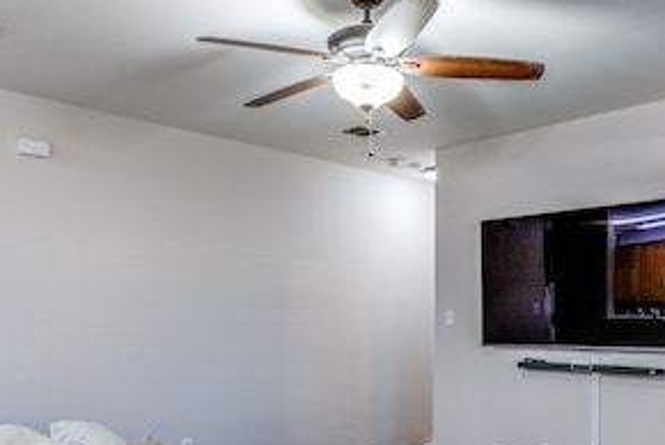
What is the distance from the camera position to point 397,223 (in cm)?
654

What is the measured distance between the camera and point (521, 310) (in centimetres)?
484

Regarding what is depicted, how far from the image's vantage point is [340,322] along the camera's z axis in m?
5.96

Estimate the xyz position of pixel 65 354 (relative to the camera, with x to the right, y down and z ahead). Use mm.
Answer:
(-1617, 811, 4436)

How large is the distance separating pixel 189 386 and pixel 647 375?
2990 mm

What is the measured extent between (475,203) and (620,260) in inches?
49.9

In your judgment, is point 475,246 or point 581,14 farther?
point 475,246

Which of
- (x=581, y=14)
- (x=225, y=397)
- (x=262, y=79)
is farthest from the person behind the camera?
(x=225, y=397)

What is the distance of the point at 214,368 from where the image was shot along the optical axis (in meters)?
5.16

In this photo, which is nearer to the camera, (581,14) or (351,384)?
(581,14)

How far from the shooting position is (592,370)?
442 centimetres

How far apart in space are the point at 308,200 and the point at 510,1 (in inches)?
119

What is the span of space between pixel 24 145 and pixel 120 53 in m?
1.05

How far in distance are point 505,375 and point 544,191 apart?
128 cm

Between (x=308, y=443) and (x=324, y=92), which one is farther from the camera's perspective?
(x=308, y=443)

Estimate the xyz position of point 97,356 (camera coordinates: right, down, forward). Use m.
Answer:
(-1.47, 0.85, 4.59)

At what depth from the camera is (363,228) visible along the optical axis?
6260mm

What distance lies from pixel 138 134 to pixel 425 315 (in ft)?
9.97

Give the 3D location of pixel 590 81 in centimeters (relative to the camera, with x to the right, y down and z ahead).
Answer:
(141, -75, 406)

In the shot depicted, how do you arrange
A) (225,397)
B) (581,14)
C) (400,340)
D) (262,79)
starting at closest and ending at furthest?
(581,14)
(262,79)
(225,397)
(400,340)

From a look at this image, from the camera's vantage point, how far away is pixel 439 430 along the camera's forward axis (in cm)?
531

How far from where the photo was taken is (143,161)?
498cm

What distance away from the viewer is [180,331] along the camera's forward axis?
502cm
